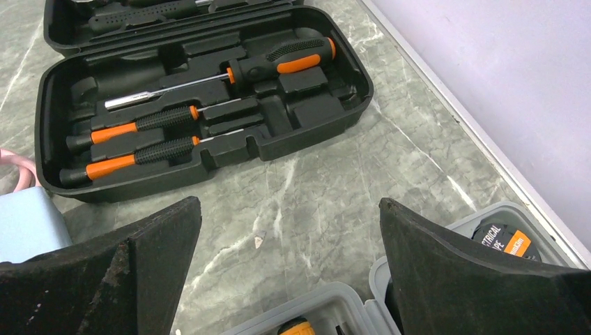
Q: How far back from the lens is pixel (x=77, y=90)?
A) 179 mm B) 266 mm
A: B
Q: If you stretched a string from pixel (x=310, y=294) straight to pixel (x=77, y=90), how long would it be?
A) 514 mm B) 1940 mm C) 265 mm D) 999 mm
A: C
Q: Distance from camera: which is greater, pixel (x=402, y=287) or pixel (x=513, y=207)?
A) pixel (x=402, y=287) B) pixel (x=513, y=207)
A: B
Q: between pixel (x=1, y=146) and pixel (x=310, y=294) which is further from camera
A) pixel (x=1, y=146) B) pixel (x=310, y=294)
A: A
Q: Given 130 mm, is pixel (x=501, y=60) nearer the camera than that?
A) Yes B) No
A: B
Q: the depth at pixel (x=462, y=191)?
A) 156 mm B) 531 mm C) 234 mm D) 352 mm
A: C
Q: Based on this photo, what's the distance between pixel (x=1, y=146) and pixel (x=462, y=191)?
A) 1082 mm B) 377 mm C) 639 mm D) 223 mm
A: B
